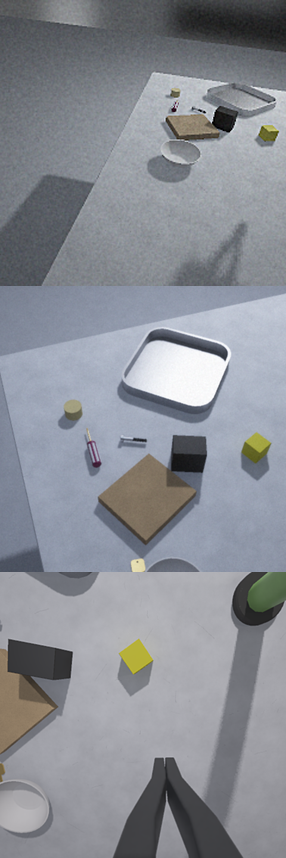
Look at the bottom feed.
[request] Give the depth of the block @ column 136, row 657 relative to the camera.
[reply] 35 cm
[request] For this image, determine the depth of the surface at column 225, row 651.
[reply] 38 cm
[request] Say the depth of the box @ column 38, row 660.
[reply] 33 cm
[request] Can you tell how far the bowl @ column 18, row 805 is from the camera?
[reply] 48 cm
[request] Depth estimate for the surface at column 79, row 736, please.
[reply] 44 cm
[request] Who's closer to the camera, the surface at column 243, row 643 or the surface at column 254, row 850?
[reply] the surface at column 243, row 643
